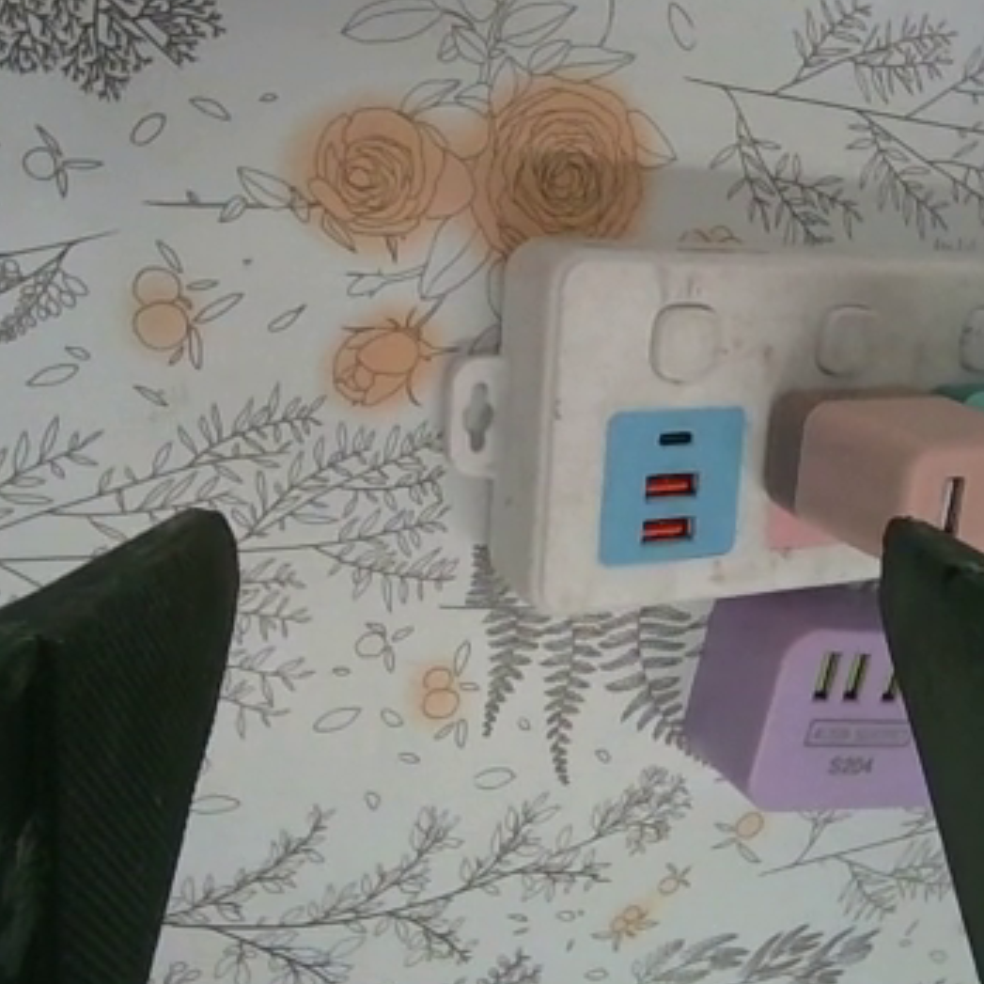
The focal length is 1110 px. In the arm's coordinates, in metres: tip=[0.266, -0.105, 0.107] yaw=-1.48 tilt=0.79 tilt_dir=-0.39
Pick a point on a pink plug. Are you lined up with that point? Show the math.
Pink plug: pixel (923, 475)
Going straight down, the gripper lands at: (365, 407)
Error right in the image ≈ 0.086 m
Error up in the image ≈ -0.006 m
Image right, in the arm's axes = (cos(yaw), sin(yaw)) = (cos(-1.48), sin(-1.48)) = (0.091, -0.996)
Image up, in the arm's axes = (-sin(yaw), cos(yaw)) = (0.996, 0.091)
Move = error right × image right + error up × image up = 0.086 × (0.091, -0.996) + (-0.006) × (0.996, 0.091) = (0.002, -0.086) m
Goal = tip + move = (0.266, -0.105) + (0.002, -0.086) = (0.268, -0.191) m
Length of the move = √(0.002² + (-0.086)²) = 0.086 m
Lined up (within 0.02 m)? 0.086 ≥ 0.02, so no
